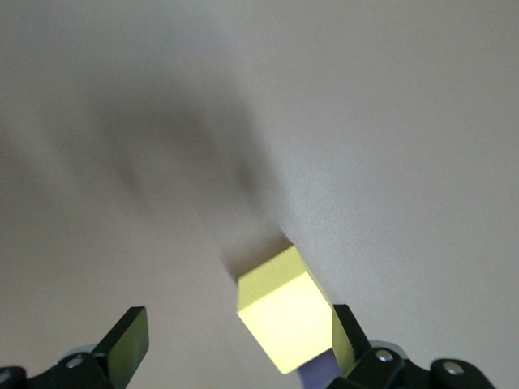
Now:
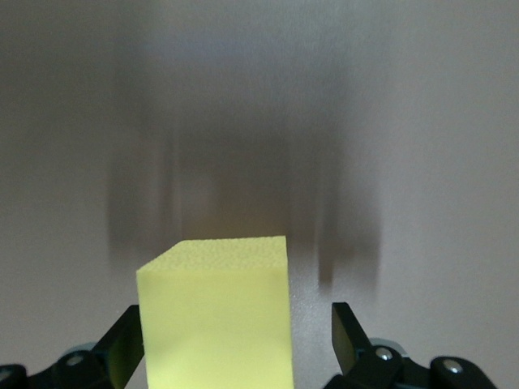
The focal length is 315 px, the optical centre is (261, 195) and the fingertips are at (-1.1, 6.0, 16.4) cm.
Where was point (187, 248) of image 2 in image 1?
[248, 284]
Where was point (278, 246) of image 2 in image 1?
[295, 257]
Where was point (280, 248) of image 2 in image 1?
[297, 258]
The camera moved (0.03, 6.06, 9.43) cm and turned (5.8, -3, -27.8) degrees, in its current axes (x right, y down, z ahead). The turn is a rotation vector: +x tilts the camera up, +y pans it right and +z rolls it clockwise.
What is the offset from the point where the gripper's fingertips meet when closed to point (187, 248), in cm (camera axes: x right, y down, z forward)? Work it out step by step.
In image 1: (248, 284)
Lens distortion: small
With the camera's turn undone = (248, 284) rotated by (-5.8, 3, 27.8) degrees = (215, 305)
Shift in y = 305 − 248 = 57 px
Pixels from centre = 305 − 195 = 110 px
Depth = (focal length × move down − pixels from centre × move ahead) ÷ shift = (315 × 6.06 − 110 × 9.43) ÷ 57 = (1908.9 − 1037.3) ÷ 57 = 871.6 ÷ 57 = 15.3 cm
Right of the camera = (x − centre x) × depth ÷ focal length = (187 − 261) × 15.3 ÷ 315 = -3.6 cm
Down from the camera = (y − centre y) × depth ÷ focal length = (248 − 195) × 15.3 ÷ 315 = 2.6 cm
From the fingertips = (right, down, depth) − fingertips = (-3.6, 2.6, 15.3) − (-1.1, 6.0, 16.4) = (-2.5, -3.4, -1.1) cm
If I closed now, would that point be between the fingertips? no
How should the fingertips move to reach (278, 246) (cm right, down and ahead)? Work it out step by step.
In image 1: (295, 257)
Lens distortion: small
With the camera's turn undone = (295, 257) rotated by (-5.8, 3, 27.8) degrees = (271, 303)
Shift in y = 303 − 246 = 57 px
Pixels from centre = 303 − 195 = 108 px
Depth = (focal length × move down − pixels from centre × move ahead) ÷ shift = (315 × 6.06 − 108 × 9.43) ÷ 57 = (1908.9 − 1018.44) ÷ 57 = 890.46 ÷ 57 = 15.6 cm
Right of the camera = (x − centre x) × depth ÷ focal length = (278 − 261) × 15.6 ÷ 315 = 0.8 cm
Down from the camera = (y − centre y) × depth ÷ focal length = (246 − 195) × 15.6 ÷ 315 = 2.5 cm
From the fingertips = (right, down, depth) − fingertips = (0.8, 2.5, 15.6) − (-1.1, 6.0, 16.4) = (1.9, -3.5, -0.8) cm
If I closed now, would that point be between the fingertips? no
